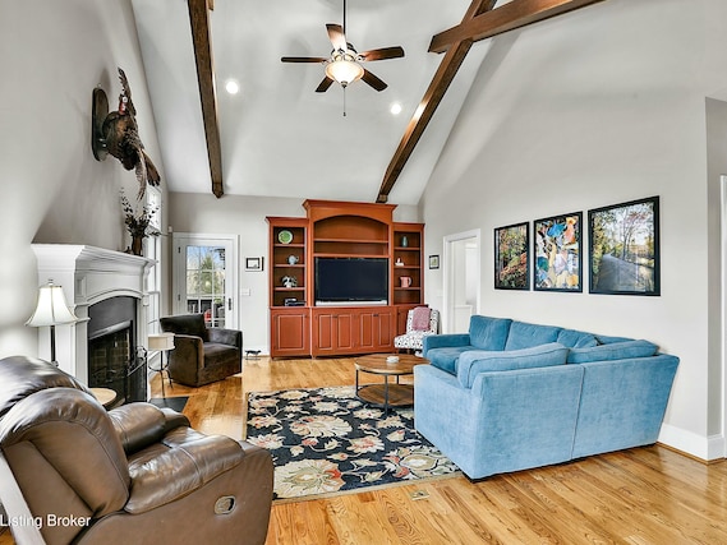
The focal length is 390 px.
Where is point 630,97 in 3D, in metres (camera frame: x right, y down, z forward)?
(2.30, -1.51, 3.42)

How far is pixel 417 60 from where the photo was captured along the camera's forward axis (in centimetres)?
510

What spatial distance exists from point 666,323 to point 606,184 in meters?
1.32

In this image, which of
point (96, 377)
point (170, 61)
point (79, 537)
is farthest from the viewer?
point (170, 61)

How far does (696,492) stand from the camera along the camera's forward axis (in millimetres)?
2466

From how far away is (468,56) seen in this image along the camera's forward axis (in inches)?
202

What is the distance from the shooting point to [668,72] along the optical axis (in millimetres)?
3118

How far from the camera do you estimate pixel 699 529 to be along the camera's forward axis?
2.10 metres

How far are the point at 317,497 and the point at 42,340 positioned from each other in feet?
6.48

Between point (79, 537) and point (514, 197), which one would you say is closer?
point (79, 537)

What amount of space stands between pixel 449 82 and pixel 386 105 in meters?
0.94

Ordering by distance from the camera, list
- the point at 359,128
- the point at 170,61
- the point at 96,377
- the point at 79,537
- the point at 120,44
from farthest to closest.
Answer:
the point at 359,128 → the point at 170,61 → the point at 120,44 → the point at 96,377 → the point at 79,537

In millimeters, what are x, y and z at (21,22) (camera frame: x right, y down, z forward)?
(-1966, -1436, 2225)

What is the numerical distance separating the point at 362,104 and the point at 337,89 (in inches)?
16.8

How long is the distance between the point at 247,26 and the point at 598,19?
3556mm

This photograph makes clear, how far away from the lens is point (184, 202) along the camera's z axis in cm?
641

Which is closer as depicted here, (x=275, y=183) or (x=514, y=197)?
(x=514, y=197)

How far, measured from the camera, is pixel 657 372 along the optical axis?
298 centimetres

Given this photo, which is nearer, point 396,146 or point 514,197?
point 514,197

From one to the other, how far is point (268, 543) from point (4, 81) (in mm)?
2788

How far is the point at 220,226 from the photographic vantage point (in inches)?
258

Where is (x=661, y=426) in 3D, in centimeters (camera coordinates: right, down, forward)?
(234, 122, 313)

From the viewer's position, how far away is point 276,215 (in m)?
6.81
